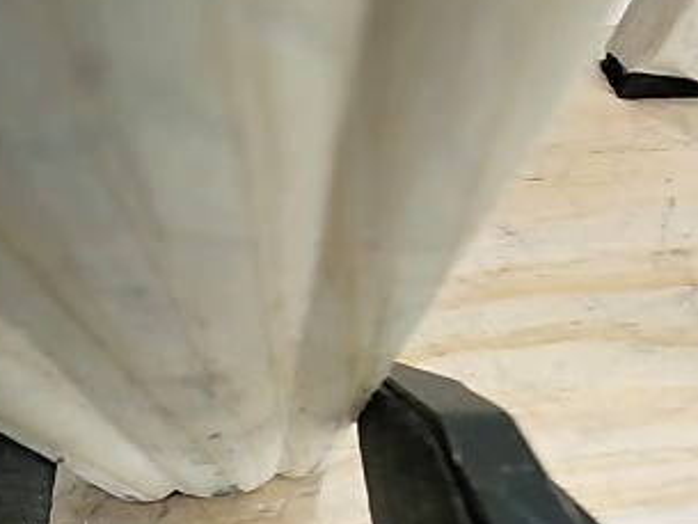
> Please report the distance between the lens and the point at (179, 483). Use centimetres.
Roughly 9.5 cm from the viewpoint.
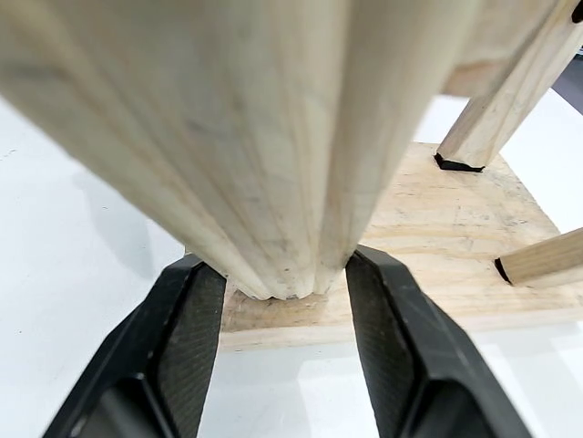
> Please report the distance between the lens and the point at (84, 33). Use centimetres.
Roughly 2.9 cm from the viewpoint.
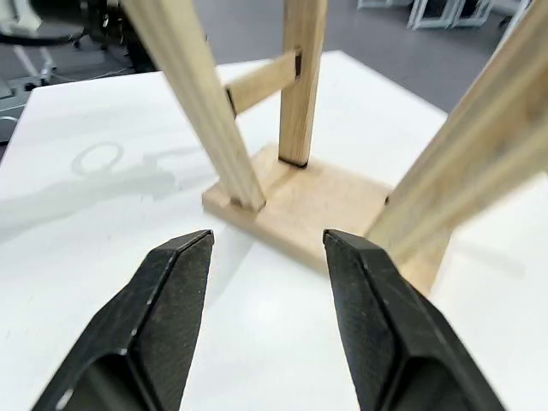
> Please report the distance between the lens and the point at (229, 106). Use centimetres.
Roughly 18.0 cm from the viewpoint.
